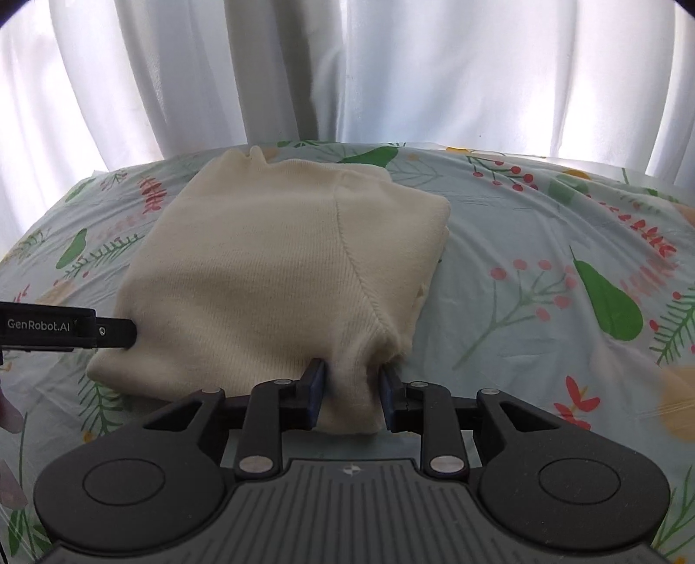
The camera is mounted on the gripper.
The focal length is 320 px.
- Could you estimate how far the spot at pixel column 210, row 188 is from the camera (millimeters)? A rough figure will do.
- About 286 millimeters
- Say the depth of the garment near column 352, row 404. Give it in millimeters. A rough figure will do.
- About 131 millimeters
- Can you tell how far the spot at pixel column 439, row 506 is from the camera (millimeters)? A rough figure will do.
- About 44 millimeters
- I want to know how far the spot at pixel column 259, row 412 is from the camera. Give it in millimeters. A rough figure will do.
- About 76 millimeters
- How far back from the lens is the spot at pixel column 529, row 188 (millimeters)? A rough figure will do.
- About 303 millimeters
- Using depth, how far is the spot at pixel column 439, row 506 from the garment near column 352, row 404 (millimeters)? A rough figure will do.
- About 88 millimeters
- Tell which is farther away: the spot at pixel column 174, row 251 or the spot at pixel column 589, row 173.
- The spot at pixel column 589, row 173
- Estimate the distance from the camera to the spot at pixel column 370, row 81. Give it in millimeters. A rough figure will do.
- About 387 millimeters
